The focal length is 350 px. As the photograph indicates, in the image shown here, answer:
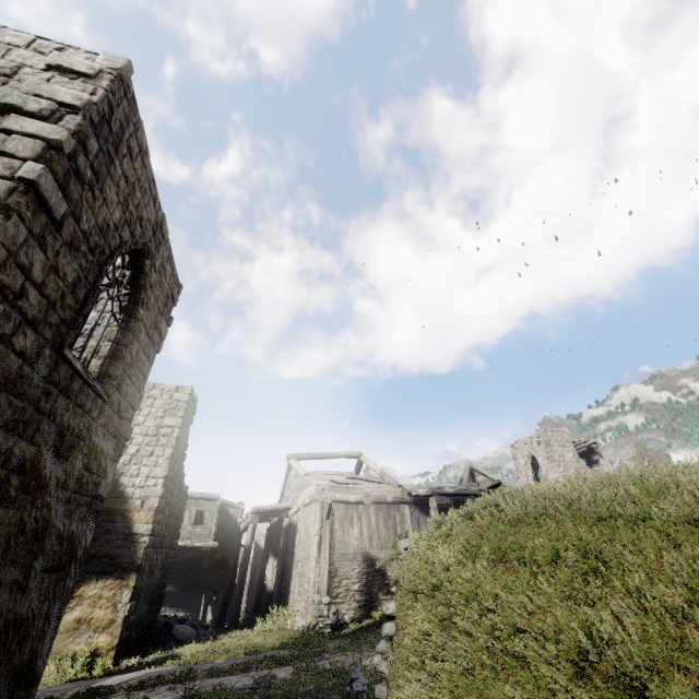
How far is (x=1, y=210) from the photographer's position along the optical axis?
3.94 meters

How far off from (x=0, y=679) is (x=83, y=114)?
8315 mm

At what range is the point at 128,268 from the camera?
24.7ft

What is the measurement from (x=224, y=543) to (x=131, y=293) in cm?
2412

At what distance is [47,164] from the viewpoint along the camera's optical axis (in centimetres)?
445

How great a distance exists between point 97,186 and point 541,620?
7682mm

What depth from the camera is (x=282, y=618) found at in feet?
49.3

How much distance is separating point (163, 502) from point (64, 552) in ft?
28.9

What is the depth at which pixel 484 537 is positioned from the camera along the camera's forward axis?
407 centimetres

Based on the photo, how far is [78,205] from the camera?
516 cm

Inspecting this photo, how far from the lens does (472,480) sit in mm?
26656

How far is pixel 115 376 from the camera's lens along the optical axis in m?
7.19

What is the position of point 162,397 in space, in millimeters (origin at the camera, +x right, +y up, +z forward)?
(-8504, -2157, 15867)

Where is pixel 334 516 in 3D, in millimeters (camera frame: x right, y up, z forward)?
(-707, -7982, 16750)

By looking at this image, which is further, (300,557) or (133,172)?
(300,557)

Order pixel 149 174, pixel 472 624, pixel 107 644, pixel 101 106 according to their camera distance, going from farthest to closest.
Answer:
pixel 107 644 → pixel 149 174 → pixel 101 106 → pixel 472 624

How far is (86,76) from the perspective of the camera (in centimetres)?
538

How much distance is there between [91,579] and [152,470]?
3.88m

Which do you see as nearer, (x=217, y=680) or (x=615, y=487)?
(x=615, y=487)

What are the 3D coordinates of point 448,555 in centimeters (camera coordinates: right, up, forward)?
(118, -246, 418)

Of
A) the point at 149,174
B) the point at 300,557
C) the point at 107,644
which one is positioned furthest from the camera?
the point at 300,557

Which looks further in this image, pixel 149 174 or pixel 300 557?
pixel 300 557

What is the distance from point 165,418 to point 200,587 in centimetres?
1540
